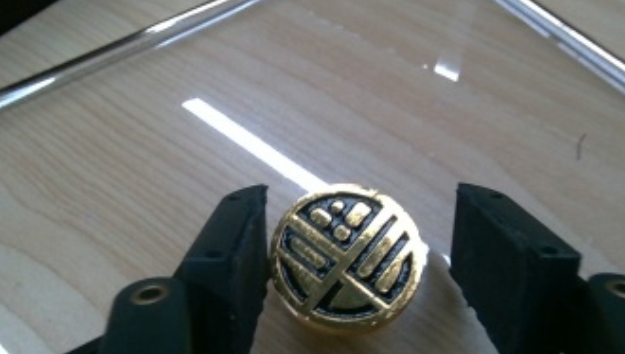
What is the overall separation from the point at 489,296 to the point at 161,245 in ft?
0.297

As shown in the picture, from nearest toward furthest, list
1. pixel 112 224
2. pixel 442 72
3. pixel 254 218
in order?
pixel 254 218 → pixel 112 224 → pixel 442 72

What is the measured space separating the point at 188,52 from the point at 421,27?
9.3cm

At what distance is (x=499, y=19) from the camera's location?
0.164 m

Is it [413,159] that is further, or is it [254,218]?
[413,159]

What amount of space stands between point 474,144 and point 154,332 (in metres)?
0.113

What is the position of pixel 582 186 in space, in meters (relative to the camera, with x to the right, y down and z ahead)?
(0.084, 0.003, 0.124)

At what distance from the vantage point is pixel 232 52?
16.2 centimetres

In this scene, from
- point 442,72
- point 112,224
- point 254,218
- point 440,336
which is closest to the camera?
point 254,218

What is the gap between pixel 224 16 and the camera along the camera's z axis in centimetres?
17.3

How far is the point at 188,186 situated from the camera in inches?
5.21

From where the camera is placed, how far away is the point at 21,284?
4.67 inches

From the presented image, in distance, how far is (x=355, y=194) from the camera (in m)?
0.094

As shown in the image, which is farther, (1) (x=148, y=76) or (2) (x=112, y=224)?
(1) (x=148, y=76)

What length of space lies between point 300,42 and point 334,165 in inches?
2.32

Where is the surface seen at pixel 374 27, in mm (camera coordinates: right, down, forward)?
(25, -60, 165)

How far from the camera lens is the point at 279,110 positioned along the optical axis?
0.479ft

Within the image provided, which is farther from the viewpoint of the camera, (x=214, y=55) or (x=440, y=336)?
(x=214, y=55)

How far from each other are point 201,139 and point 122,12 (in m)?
0.081

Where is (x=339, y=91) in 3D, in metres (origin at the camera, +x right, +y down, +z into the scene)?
(0.010, -0.031, 0.149)

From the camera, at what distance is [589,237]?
0.380 feet

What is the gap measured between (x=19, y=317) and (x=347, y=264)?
0.094 m

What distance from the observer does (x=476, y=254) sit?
0.269 feet
